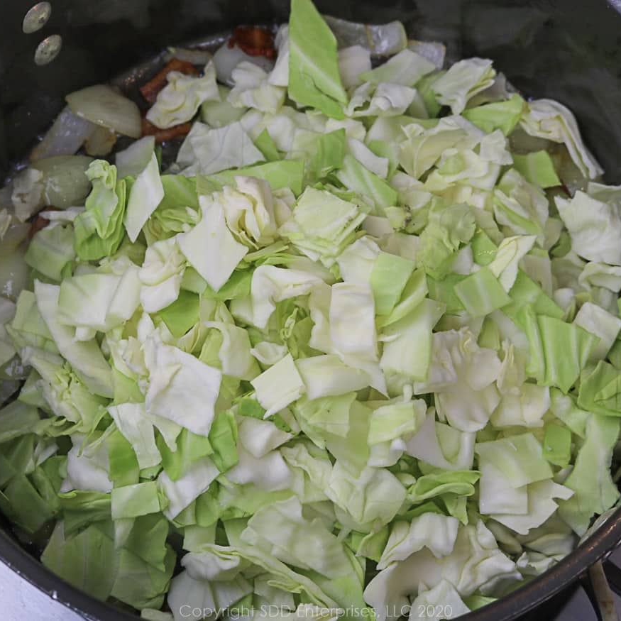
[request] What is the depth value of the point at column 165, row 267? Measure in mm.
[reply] Roughly 383 mm from the viewpoint.
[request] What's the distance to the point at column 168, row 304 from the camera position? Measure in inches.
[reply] Estimated at 15.1 in.
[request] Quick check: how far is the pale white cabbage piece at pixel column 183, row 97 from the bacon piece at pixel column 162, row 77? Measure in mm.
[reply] roughly 16 mm
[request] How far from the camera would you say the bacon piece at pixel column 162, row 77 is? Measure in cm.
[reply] That's 44.8 cm.
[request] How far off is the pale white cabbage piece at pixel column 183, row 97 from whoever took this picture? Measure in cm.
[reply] Its depth is about 43.8 cm.
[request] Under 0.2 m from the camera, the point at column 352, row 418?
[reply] No
